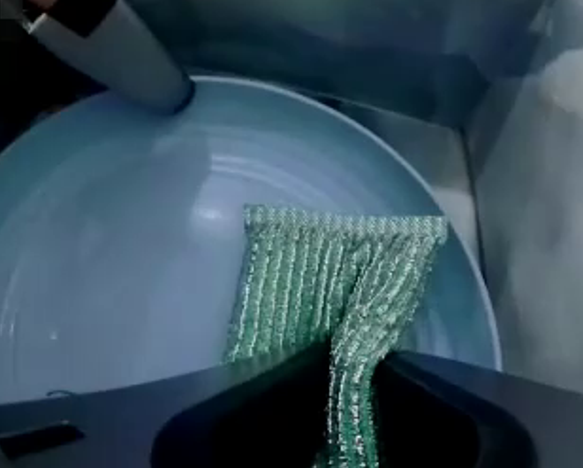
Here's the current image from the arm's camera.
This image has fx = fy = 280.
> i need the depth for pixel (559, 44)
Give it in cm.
7.6cm.
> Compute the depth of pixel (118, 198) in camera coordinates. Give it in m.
0.142m.
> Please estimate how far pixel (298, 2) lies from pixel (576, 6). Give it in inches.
5.5in.
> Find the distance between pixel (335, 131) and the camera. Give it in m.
0.126m.
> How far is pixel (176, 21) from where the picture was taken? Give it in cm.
15.4cm.
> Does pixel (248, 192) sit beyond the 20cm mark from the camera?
No.
